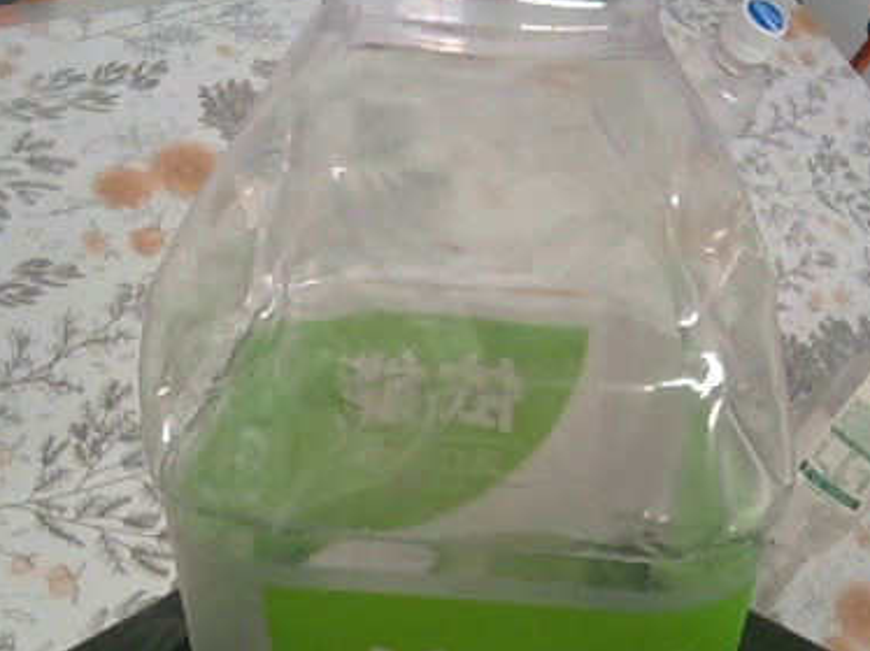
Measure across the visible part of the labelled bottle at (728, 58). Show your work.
Real size ≈ 4.7 cm
Opposite edges: (695, 42), (765, 77)
Apparent size = √((765 - 695)² + (77 - 42)²) = 78 px
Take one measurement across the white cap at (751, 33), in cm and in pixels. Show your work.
Real size ≈ 3.6 cm
Opposite edges: (735, 58), (773, 2)
Apparent size = √((773 - 735)² + (58 - 2)²) = 68 px
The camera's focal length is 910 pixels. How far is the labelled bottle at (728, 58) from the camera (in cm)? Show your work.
Depth = focal length × real size / apparent size = 910 × 4.7 / 78 = 54.8 cm
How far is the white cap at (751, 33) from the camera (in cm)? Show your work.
Depth = focal length × real size / apparent size = 910 × 3.6 / 68 = 48.2 cm
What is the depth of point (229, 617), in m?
0.080
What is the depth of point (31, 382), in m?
0.448
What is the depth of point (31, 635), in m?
0.399
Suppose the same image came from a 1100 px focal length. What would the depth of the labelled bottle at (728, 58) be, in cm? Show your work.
Depth = focal length × real size / apparent size = 1100 × 4.7 / 78 = 66.3 cm
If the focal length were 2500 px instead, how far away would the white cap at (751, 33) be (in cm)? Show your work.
Depth = focal length × real size / apparent size = 2500 × 3.6 / 68 = 132.4 cm
